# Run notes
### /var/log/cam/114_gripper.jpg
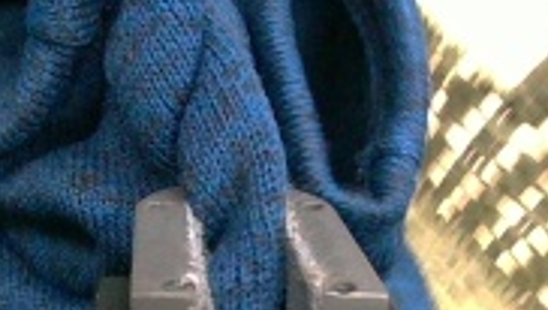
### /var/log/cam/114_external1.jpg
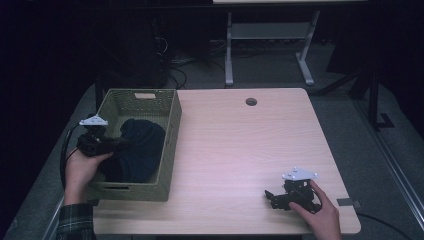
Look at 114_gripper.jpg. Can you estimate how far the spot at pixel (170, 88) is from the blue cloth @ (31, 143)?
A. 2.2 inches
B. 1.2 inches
B

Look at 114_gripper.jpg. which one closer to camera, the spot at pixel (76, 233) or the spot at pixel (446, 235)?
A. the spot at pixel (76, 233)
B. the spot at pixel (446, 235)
A

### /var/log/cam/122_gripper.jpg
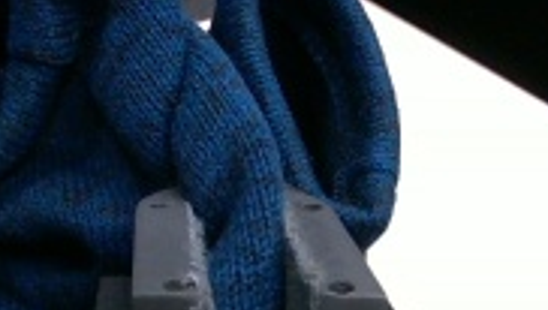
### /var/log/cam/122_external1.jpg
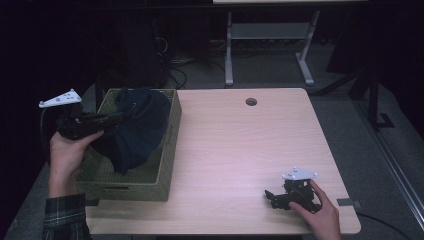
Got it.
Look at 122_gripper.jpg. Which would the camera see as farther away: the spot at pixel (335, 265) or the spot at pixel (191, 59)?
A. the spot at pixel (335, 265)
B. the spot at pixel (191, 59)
B

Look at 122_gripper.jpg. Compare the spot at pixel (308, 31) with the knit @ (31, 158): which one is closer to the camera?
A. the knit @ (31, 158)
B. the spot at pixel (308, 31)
A

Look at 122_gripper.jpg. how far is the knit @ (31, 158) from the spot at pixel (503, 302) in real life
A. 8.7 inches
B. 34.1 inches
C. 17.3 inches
C

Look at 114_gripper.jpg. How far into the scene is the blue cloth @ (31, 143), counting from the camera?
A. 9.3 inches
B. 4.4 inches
B

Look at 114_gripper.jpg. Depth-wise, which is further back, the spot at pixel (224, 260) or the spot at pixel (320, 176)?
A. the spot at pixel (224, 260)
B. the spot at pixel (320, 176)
B

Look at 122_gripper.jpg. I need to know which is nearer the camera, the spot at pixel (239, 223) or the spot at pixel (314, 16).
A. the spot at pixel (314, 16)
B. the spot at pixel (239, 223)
B

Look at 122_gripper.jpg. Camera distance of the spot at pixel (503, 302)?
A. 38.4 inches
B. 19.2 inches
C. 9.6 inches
B

